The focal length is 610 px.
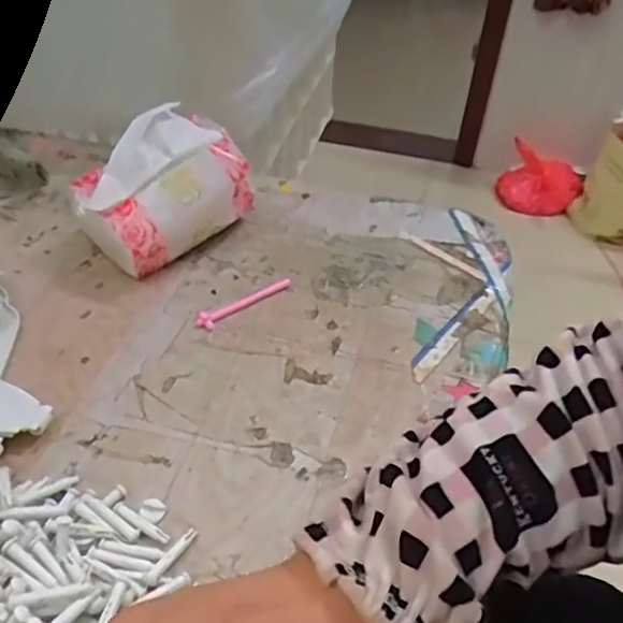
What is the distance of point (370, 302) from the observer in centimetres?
50.8

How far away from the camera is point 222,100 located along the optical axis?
2.306ft

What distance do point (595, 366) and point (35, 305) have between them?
417 millimetres

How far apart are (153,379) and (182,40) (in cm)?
39.0

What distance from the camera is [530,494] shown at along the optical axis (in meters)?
0.273

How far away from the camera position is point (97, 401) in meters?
0.428

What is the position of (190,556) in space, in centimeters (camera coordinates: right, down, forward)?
(-6.9, 13.9, 34.7)

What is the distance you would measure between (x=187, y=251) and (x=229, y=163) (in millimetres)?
86

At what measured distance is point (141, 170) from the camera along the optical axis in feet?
1.650

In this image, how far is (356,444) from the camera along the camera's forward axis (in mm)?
404

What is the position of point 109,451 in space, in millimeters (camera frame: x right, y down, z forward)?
(-132, 91, 398)

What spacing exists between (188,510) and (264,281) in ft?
0.696

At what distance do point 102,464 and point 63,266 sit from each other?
218mm

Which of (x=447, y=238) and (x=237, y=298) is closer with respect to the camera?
(x=237, y=298)

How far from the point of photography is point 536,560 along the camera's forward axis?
0.282 meters

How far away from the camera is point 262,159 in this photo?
85.9cm

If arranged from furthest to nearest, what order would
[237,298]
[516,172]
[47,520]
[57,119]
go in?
1. [516,172]
2. [57,119]
3. [237,298]
4. [47,520]

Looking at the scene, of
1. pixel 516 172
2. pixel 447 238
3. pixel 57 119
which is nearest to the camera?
pixel 447 238

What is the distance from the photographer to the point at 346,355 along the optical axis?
46.1 centimetres

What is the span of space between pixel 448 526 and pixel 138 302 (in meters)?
0.322

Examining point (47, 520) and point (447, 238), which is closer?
point (47, 520)

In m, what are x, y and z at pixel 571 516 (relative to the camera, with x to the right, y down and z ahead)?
(0.119, 0.093, 0.279)

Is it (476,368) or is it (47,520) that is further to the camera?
(476,368)
